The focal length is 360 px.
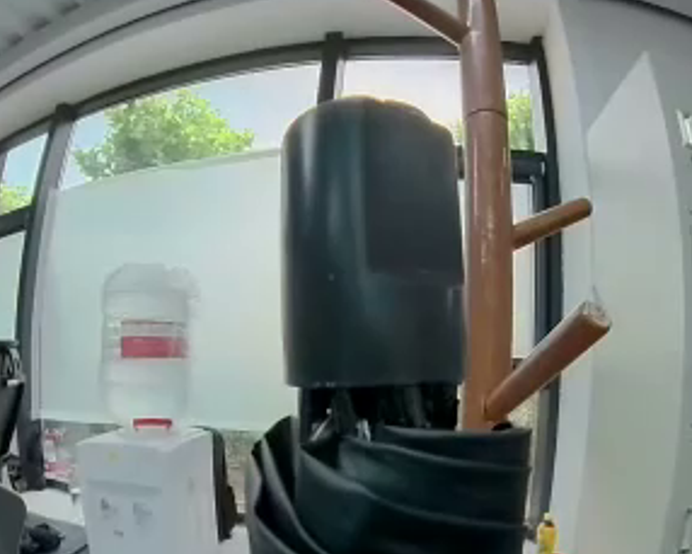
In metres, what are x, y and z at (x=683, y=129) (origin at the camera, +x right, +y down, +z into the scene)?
(0.726, -0.394, 0.644)

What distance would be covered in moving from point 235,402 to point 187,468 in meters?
0.519

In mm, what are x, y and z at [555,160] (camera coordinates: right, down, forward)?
(809, -507, 1366)

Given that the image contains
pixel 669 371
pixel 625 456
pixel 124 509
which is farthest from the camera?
pixel 124 509

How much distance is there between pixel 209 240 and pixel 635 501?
1.751 m

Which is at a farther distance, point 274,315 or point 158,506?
point 274,315

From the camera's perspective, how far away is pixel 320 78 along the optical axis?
65.38 inches

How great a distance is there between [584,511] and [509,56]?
1.911 metres

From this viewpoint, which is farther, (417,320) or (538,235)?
(538,235)

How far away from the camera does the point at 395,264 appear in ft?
0.271

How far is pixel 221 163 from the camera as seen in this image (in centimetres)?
171.9

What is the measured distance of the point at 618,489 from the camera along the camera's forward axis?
0.644 m

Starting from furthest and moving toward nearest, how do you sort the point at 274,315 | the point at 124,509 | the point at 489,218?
the point at 274,315 → the point at 124,509 → the point at 489,218

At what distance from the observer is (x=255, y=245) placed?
1.556 metres

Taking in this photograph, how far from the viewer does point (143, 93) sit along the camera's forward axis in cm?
195.9

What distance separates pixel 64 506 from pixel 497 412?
1.886 m

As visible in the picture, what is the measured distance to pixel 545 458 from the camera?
3.614ft

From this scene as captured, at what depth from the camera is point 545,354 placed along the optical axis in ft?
0.515

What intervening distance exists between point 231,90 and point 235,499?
189.5 cm

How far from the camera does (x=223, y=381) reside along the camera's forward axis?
4.701 ft

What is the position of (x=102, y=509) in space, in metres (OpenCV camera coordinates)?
(-0.680, 0.564, 0.766)

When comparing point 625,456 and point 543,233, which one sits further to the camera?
point 625,456

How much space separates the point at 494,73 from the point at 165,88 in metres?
2.188
